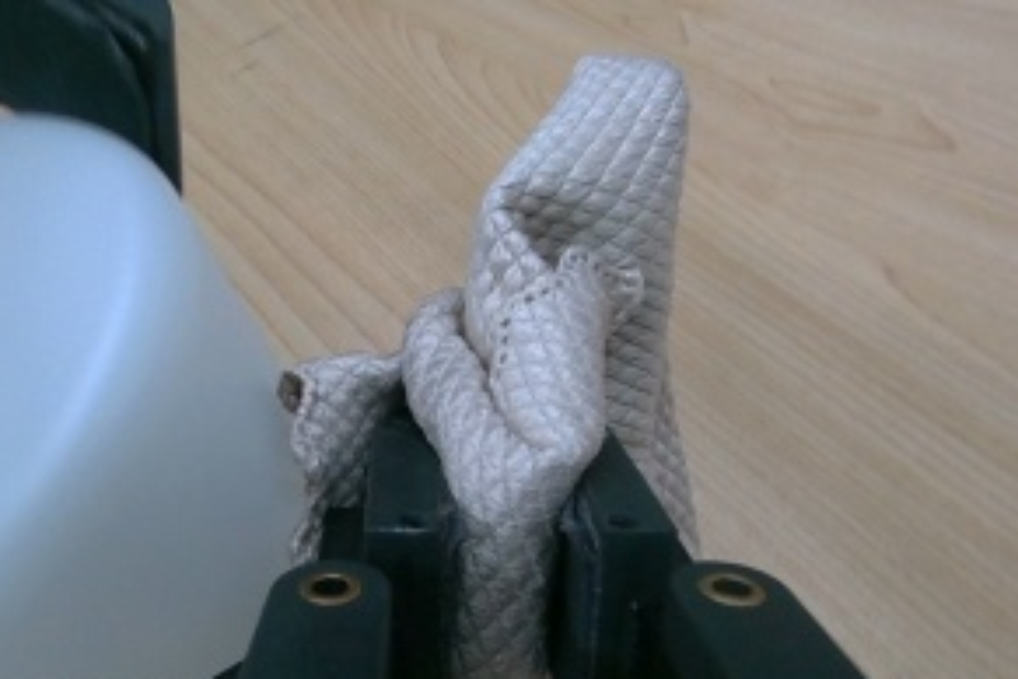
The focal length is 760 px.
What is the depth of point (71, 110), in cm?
9.4
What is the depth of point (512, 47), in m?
0.297
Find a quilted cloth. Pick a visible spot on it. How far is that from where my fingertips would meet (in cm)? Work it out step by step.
Where the fingertips would meet: pixel (478, 463), depth ~ 11.2 cm
Quilted cloth: pixel (529, 362), depth ~ 8.2 cm
Ahead = object depth - fingertip depth = 8.2 - 11.2 = -3.0 cm
Right of the fingertips ~ 0.3 cm
Down from the fingertips ~ -1.3 cm
Total distance = sqrt(ahead**2 + right**2 + down**2) = sqrt((-3.0)**2 + 0.3**2 + (-1.3)**2) = 3.3 cm
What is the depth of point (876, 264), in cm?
19.7
